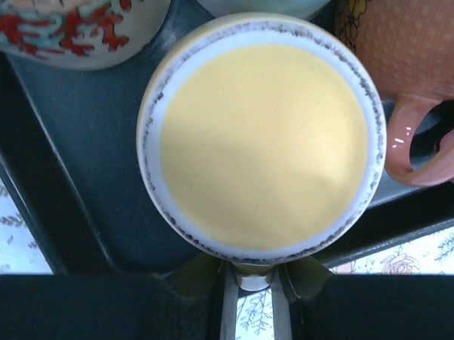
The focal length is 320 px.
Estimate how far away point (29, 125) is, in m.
0.159
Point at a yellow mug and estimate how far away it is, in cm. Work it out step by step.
Pixel: (261, 147)
Edges: (137, 140), (383, 140)
Span in pixels = 383 - 137 = 246 px
Real span: about 5.7 cm
Distance from the camera = focal length * real span / span in pixels = 320 * 5.7 / 246 = 7.4 cm
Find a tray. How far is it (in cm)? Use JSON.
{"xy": [76, 187], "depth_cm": 17.4}
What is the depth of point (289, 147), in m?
0.074
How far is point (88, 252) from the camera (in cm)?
17.5
